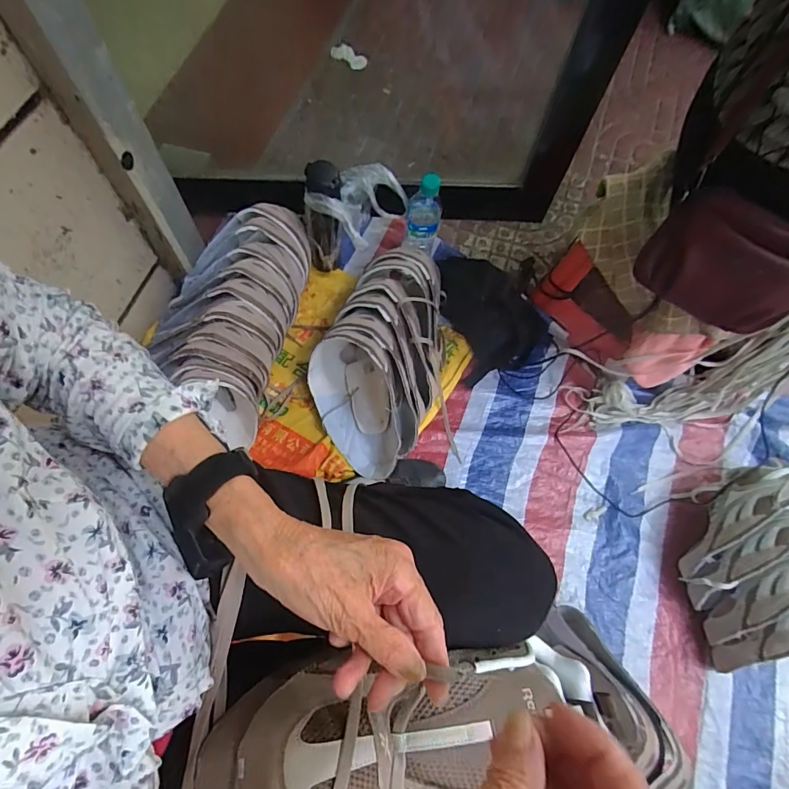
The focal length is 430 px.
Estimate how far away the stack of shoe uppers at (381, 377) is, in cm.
77.6
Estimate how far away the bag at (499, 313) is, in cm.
89.9
